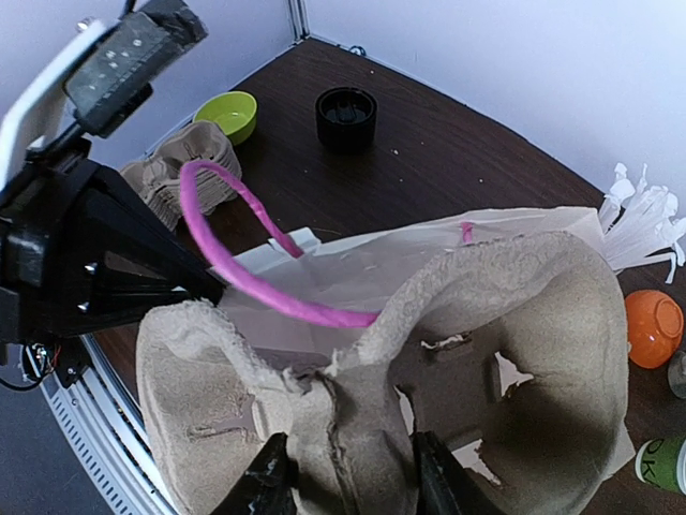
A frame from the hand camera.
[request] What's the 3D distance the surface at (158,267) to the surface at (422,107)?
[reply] 0.564 m
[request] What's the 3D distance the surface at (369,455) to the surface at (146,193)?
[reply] 0.476 m
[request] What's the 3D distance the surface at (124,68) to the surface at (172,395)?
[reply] 0.121 m
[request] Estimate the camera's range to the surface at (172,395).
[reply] 0.127 m
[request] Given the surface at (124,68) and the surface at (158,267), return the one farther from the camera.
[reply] the surface at (158,267)
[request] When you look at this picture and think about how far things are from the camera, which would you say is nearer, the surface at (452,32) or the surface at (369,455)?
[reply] the surface at (369,455)
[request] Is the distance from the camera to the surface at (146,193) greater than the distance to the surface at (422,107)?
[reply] nope
